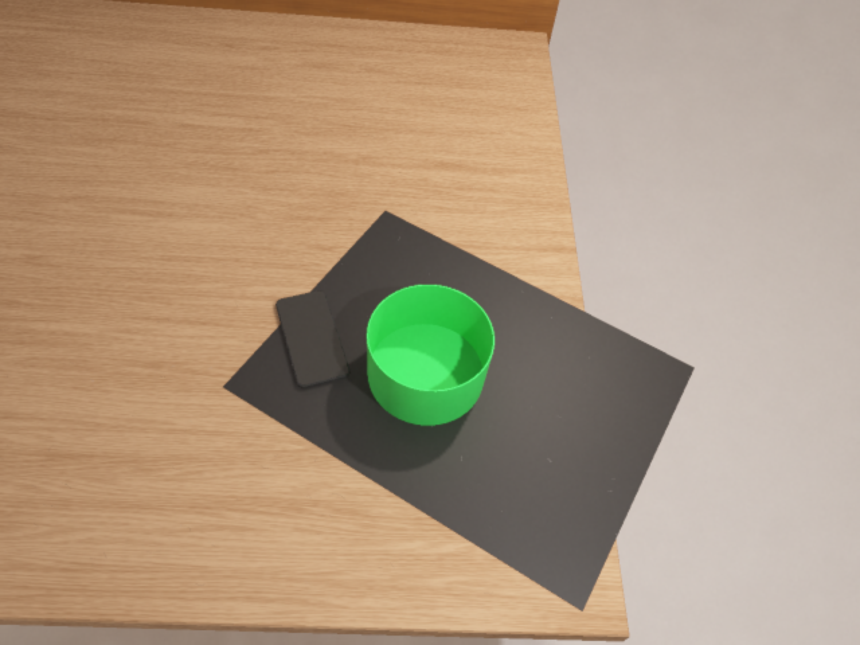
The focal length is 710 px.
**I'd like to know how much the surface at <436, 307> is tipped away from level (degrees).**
89 degrees.

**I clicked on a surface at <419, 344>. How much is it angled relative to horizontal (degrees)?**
0 degrees.

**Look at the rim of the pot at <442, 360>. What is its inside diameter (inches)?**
6 inches.

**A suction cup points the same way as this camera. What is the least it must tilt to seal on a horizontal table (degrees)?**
35 degrees.

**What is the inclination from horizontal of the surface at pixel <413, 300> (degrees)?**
89 degrees.

